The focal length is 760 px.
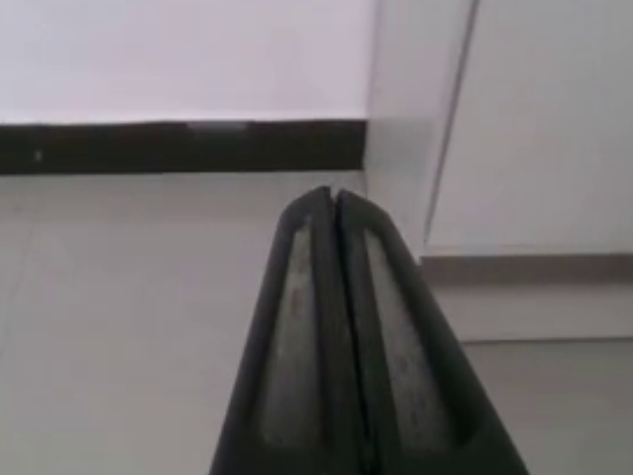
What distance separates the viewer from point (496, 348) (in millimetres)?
686

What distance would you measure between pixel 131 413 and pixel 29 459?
87 millimetres

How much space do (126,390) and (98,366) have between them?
0.035m

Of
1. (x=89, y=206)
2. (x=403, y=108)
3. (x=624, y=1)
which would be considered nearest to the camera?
(x=624, y=1)

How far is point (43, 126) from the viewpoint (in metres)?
0.748

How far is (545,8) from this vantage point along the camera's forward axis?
0.453m

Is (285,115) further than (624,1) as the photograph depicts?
Yes

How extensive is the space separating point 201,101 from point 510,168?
34.3 centimetres

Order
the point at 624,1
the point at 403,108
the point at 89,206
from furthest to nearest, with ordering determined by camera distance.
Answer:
the point at 89,206 → the point at 403,108 → the point at 624,1

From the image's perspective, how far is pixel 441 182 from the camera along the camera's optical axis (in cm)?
54.1

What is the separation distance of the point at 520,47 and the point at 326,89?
1.033 ft

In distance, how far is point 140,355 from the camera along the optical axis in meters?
0.651

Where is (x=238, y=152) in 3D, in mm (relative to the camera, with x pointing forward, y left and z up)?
(794, 84, 90)

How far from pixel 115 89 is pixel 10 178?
0.516 feet

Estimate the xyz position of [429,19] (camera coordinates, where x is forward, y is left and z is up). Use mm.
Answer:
(518, -75, 148)

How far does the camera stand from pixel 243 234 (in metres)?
0.752

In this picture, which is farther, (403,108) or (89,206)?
(89,206)

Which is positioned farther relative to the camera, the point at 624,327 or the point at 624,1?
the point at 624,327

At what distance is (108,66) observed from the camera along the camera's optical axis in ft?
2.357

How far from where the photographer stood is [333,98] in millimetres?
772

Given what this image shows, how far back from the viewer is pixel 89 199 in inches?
30.28

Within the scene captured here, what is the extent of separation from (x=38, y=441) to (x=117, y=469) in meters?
0.070

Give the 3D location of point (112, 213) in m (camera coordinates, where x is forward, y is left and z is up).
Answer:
(0.759, 0.208, 0.025)
